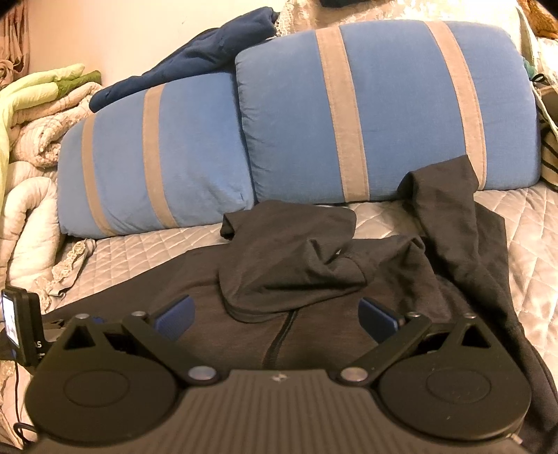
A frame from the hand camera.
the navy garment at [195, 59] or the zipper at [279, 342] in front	zipper
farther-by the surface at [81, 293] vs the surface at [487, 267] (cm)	19.6
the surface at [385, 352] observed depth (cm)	6.4
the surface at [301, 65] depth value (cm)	34.1
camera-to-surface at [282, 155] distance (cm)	39.7
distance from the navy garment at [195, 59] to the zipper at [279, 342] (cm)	52.1
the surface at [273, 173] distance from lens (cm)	41.7
